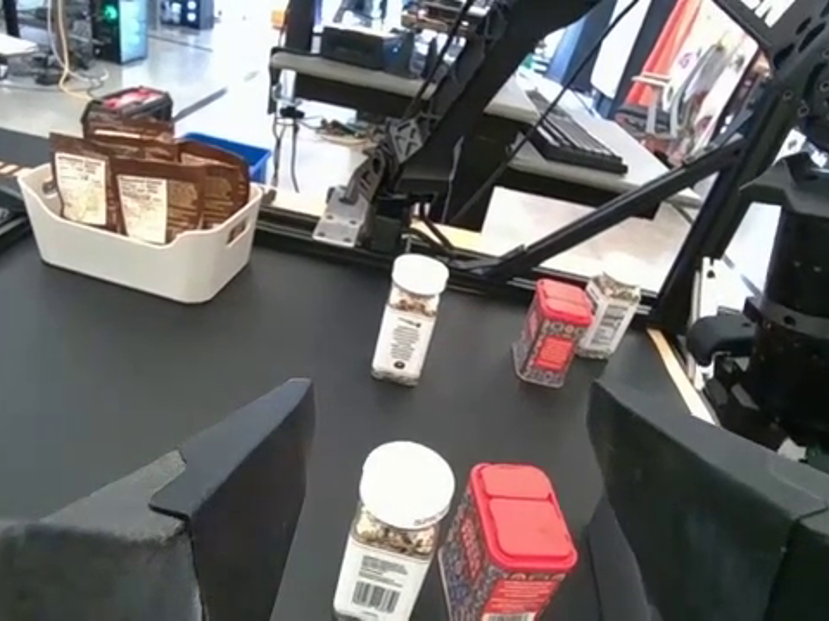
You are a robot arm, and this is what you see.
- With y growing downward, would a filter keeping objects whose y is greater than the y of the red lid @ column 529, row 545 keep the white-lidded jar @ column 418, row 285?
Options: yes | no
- no
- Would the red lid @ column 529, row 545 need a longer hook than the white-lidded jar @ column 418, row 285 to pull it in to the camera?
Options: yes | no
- no
